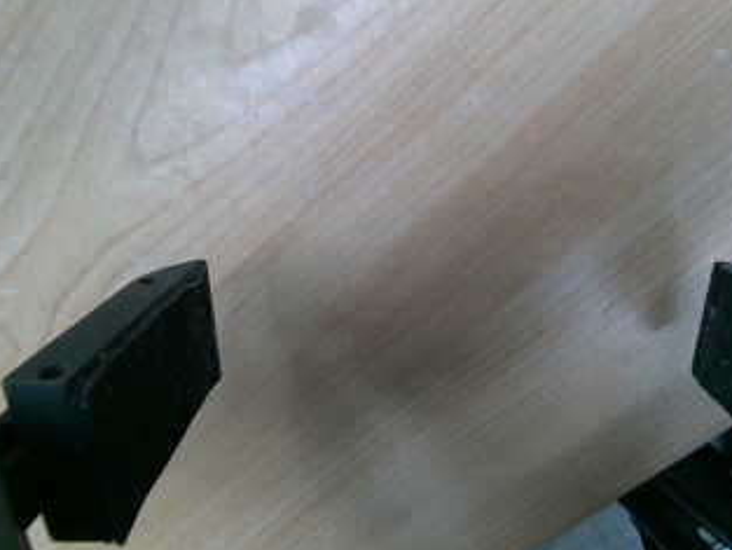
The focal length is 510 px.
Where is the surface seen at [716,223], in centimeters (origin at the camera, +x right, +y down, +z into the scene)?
(6.9, -1.0, 9.5)

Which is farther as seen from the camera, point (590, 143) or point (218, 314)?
point (218, 314)

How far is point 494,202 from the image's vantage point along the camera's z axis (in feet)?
0.326

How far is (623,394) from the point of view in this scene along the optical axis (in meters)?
0.109

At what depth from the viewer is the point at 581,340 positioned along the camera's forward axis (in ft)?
0.348

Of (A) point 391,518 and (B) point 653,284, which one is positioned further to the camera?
(A) point 391,518

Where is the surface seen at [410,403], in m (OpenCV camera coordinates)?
(0.010, 0.030, 0.117)

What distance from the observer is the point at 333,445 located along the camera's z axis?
0.123 m

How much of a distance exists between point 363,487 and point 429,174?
0.078 meters

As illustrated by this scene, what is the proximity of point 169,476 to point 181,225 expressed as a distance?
6.8 centimetres

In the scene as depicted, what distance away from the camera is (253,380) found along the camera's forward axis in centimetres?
12.0

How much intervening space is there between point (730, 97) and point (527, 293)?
0.052m

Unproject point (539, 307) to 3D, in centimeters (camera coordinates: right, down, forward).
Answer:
(3.7, 0.7, 10.5)

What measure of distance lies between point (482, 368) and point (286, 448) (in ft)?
0.171

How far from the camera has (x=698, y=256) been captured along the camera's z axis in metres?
0.097

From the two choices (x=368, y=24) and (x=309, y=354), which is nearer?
(x=368, y=24)

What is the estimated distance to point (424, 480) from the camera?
0.403 feet

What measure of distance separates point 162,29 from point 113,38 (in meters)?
0.010

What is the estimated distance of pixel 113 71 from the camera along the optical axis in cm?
10.2

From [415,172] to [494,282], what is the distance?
0.028 meters

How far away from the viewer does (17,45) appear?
104 millimetres
